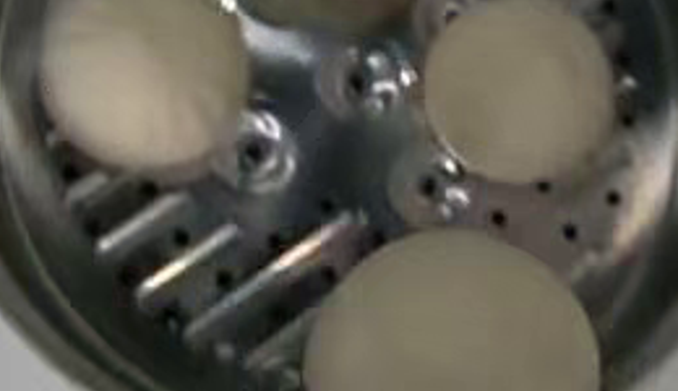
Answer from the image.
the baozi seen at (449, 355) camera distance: 8 inches
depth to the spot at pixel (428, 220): 14 inches
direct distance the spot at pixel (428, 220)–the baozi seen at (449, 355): 6 inches
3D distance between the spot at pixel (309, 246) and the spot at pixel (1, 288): 5 inches
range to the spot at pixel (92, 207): 14 inches
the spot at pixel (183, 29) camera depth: 12 inches
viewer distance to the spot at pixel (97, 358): 12 inches
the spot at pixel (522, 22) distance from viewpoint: 13 inches
